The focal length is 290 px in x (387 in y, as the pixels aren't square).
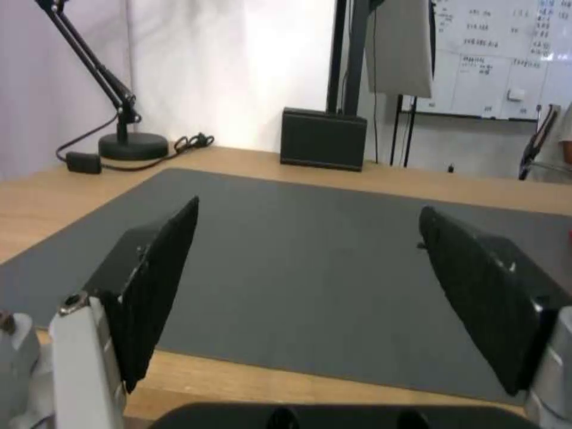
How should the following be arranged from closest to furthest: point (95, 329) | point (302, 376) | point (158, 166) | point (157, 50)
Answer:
point (95, 329), point (302, 376), point (158, 166), point (157, 50)

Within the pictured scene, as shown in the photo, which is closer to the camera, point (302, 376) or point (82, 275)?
point (302, 376)

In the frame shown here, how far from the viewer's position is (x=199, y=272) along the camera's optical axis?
290 mm

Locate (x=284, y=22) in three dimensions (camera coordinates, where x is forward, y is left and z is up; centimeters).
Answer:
(74.4, 0.3, 37.1)

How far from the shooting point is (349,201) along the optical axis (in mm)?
512

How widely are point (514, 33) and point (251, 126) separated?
2.89m

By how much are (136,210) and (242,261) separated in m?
0.18

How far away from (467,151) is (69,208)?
3361 millimetres

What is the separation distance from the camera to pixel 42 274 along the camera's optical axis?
25.6 centimetres

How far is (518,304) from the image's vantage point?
0.260 ft

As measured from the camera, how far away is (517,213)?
536 millimetres

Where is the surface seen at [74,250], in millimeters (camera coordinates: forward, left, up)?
(296, 217, -27)

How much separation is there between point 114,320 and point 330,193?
0.48 metres

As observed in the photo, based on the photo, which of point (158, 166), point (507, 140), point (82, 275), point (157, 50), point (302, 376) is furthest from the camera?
point (507, 140)

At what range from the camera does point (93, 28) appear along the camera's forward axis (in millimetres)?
732

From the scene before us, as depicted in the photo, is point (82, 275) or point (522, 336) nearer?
point (522, 336)

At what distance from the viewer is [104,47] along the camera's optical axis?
29.17 inches

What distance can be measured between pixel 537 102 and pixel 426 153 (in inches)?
38.43

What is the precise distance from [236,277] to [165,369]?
4.02 inches

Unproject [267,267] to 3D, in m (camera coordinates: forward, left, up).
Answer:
(0.310, 0.019, -0.041)

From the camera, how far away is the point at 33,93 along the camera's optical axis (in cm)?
78.2

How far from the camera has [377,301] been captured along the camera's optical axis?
0.912 ft

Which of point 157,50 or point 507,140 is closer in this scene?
point 157,50
